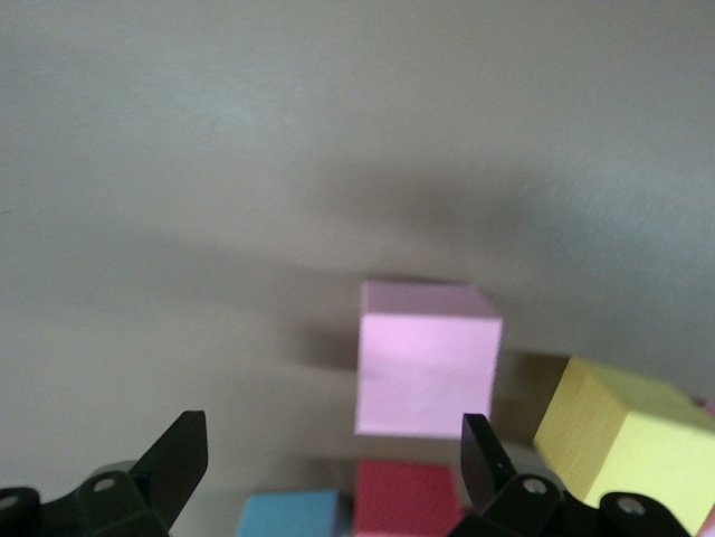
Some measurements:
foreground pick, the spot at [244, 451] vs the spot at [646, 128]: spot at [646, 128]
spatial distance the spot at [555, 307] to the spot at [244, 451] (cm): 21.3
distance from camera to the spot at [422, 124] (cm): 22.5
camera range to the spot at [511, 160] (cm): 22.9
depth to the spot at [651, 255] (cm): 24.2
Euclidean the spot at [651, 255]–the spot at [422, 124] (cm): 14.9
